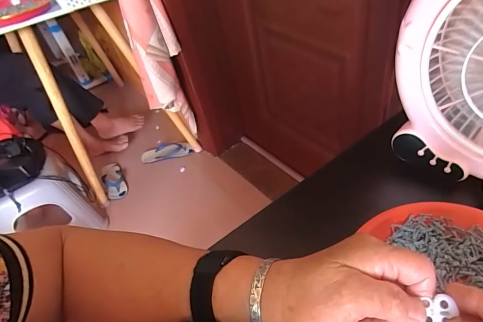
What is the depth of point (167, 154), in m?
1.605
